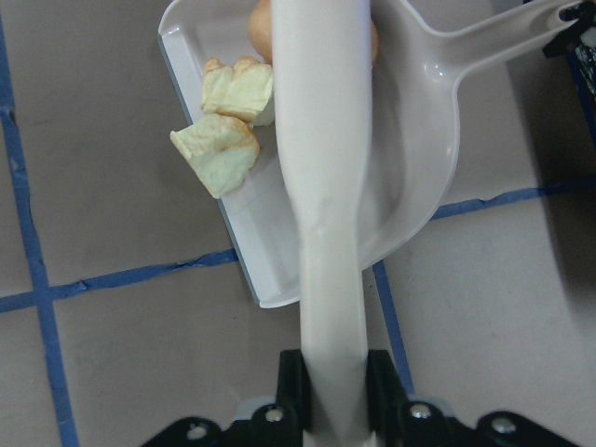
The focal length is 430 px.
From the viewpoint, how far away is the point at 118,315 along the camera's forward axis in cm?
29.8

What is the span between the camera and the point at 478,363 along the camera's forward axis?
1.130 feet

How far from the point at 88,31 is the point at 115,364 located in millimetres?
241

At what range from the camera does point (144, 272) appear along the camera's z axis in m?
0.305

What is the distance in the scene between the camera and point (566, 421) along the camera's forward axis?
0.353 meters

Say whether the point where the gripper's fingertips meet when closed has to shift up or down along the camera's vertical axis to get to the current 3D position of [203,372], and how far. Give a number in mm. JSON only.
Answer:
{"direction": "down", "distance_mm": 46}

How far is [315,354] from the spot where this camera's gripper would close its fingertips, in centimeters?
1.8

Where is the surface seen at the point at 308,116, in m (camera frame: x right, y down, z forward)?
(0.003, -0.041, 0.165)

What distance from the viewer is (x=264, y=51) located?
240 mm

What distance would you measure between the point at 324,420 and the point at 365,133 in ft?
0.347

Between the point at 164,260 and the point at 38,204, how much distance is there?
0.093 metres

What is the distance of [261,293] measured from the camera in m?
0.318

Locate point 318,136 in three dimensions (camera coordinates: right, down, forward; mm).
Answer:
(7, -34, 164)

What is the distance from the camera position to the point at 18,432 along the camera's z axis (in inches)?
10.93

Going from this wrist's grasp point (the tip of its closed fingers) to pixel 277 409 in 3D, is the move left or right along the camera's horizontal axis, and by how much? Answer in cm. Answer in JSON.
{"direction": "left", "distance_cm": 1.8}

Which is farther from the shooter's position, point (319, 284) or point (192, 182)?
point (192, 182)

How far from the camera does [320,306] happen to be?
0.153 m

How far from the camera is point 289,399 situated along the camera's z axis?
0.401ft

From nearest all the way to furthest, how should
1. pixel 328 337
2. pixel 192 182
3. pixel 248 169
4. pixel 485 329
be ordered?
1. pixel 328 337
2. pixel 248 169
3. pixel 192 182
4. pixel 485 329

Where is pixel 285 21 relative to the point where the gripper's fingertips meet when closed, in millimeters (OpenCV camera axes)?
(-18, -136, 7)

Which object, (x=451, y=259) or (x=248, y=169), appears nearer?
(x=248, y=169)

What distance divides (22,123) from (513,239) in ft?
1.275

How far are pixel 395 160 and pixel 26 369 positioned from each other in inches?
11.34

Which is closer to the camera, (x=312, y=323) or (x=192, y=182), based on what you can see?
(x=312, y=323)

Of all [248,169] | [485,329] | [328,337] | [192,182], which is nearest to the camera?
[328,337]

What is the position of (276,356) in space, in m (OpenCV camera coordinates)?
(-0.018, 0.096, 0.315)
